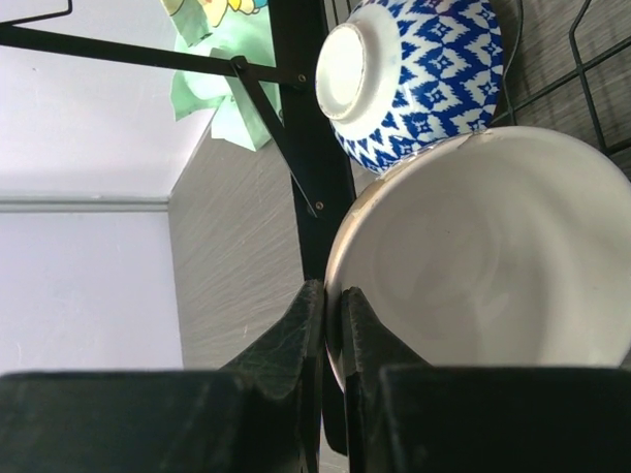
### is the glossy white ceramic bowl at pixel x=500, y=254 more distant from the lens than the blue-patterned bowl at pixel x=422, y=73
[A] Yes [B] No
B

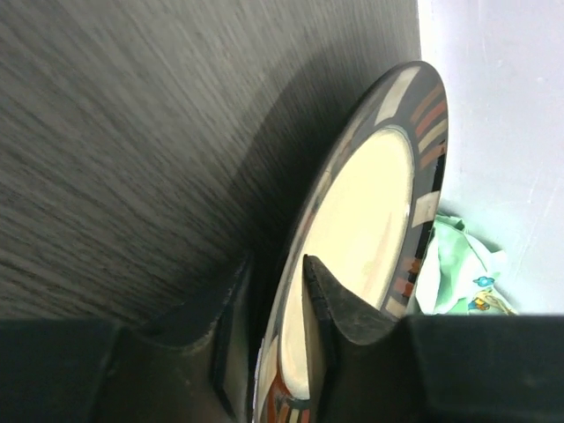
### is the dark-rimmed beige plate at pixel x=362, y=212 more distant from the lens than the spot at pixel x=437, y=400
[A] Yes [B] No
A

